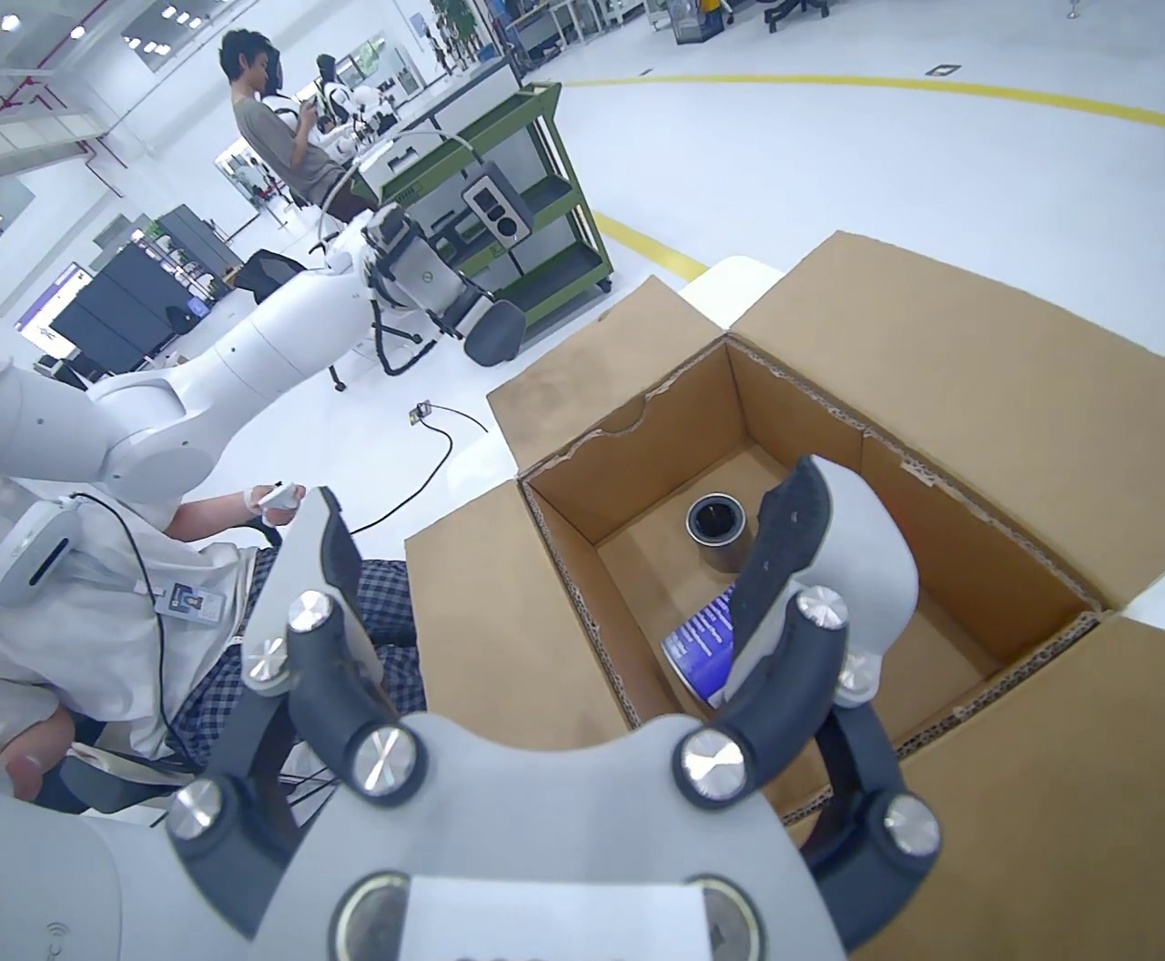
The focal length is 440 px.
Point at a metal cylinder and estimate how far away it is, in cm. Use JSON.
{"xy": [717, 521], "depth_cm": 39.8}
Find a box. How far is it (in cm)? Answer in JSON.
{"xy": [1005, 429], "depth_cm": 22.5}
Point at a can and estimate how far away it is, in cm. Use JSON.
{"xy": [697, 649], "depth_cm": 34.0}
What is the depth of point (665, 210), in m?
2.05
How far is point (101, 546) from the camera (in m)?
0.62
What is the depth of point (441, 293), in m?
0.37
